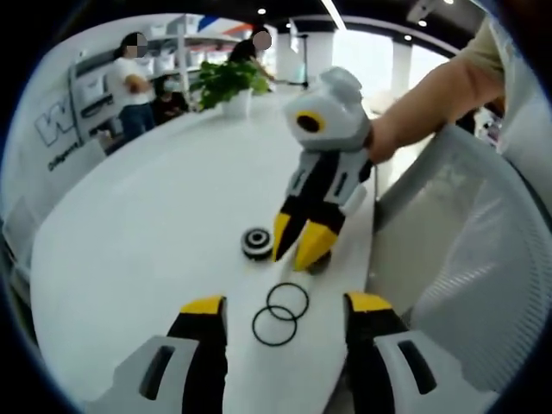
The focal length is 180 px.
Query: Quick one: depth of pixel (x=265, y=176)? Use a full sentence.
Result: Pixel (x=265, y=176) lies at roughly 35.3 cm from the camera.
Query: Would you say pixel (x=348, y=304) lies more than 20 cm from where the camera is?
Result: No.
Query: So which is further, pixel (x=338, y=279) or pixel (x=167, y=185)? Use a full sentence.
Result: Between pixel (x=338, y=279) and pixel (x=167, y=185), the one lying at greater depth is pixel (x=167, y=185).
Query: Pixel (x=147, y=317) to pixel (x=195, y=112), how far? Use a full sentence.
Result: Pixel (x=147, y=317) and pixel (x=195, y=112) sit about 128.9 cm from each other.
Query: What is the depth value of pixel (x=147, y=317)? Use a full sentence.
Result: The image puts pixel (x=147, y=317) at a depth of 15.0 cm.
Query: Which sits closer to the camera, pixel (x=196, y=217) or pixel (x=195, y=112), in this frame? Use a full sentence.
Result: Of pixel (x=196, y=217) and pixel (x=195, y=112), the lower depth value goes to pixel (x=196, y=217).
